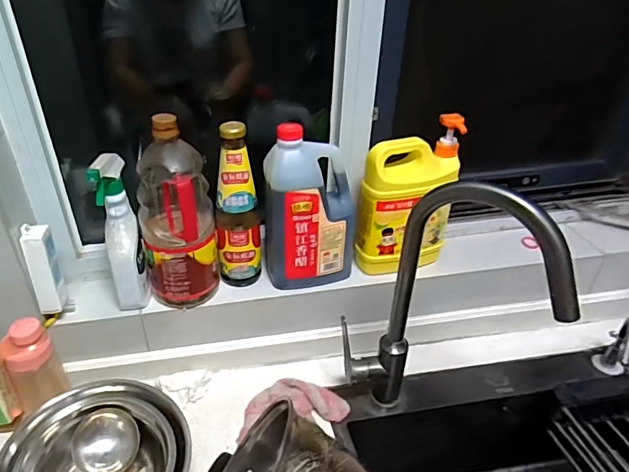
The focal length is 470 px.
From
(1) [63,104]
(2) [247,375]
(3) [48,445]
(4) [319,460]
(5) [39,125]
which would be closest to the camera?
(4) [319,460]

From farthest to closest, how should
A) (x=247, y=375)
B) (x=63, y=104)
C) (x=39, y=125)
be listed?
(x=63, y=104)
(x=247, y=375)
(x=39, y=125)

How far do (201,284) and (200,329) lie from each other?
98 mm

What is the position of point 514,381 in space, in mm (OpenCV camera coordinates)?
(317, 238, 827)

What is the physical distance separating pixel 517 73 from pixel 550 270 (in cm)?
71.7

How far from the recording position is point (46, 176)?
0.656m

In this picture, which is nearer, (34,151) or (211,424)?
(34,151)

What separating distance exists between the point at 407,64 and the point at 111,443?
2.460ft

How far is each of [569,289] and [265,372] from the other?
469 millimetres

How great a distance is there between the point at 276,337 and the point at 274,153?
316 mm

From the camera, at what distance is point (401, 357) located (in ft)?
2.350

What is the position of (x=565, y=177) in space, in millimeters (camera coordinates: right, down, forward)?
(508, -121, 1079)

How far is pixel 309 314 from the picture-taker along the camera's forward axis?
799 mm

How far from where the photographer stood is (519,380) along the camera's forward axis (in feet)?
2.724

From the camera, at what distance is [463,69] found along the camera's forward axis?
113.7cm

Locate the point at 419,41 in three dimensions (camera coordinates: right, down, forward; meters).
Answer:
(0.161, -0.311, 0.798)

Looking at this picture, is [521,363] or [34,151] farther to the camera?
[521,363]

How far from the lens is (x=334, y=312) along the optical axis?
2.619ft

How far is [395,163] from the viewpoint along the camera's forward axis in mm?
733

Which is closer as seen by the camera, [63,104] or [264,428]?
[264,428]

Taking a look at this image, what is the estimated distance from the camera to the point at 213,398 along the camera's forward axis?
734 mm

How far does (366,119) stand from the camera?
2.488 ft

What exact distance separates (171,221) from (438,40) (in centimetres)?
80.3
